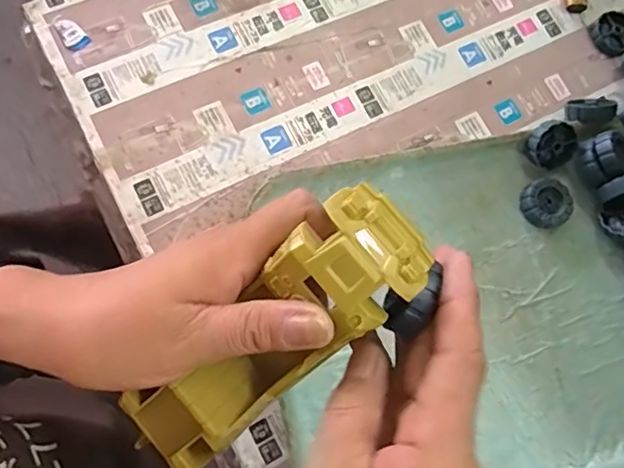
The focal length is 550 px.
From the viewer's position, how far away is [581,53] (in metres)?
0.48

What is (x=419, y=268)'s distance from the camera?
23.1cm

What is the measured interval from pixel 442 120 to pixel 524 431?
24.7cm

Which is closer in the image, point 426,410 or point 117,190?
point 426,410

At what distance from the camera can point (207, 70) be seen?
17.26 inches

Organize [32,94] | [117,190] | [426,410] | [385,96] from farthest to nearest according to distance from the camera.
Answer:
[32,94], [385,96], [117,190], [426,410]

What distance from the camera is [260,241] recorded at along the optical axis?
254 mm

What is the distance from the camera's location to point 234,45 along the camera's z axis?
447 millimetres

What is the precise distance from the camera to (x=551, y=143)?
1.400 ft

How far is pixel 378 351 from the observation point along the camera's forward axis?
0.25m

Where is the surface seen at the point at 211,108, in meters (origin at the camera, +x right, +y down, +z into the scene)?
(-0.079, -0.099, 0.430)

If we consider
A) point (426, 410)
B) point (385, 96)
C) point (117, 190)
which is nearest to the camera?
point (426, 410)

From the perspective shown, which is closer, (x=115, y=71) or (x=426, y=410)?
(x=426, y=410)

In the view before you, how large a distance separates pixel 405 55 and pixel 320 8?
3.24 inches

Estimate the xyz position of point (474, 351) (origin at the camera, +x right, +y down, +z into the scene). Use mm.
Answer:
(66, 47, 223)

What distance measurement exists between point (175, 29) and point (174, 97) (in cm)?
6.1

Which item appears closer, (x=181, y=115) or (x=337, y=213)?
(x=337, y=213)

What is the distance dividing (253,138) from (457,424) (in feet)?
0.93

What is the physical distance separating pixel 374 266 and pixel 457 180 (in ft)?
0.74

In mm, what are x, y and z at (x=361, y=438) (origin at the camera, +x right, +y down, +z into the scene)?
(20, 81, 220)

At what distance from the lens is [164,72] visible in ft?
1.42

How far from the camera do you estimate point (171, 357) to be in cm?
23.1

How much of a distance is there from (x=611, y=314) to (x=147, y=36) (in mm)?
426
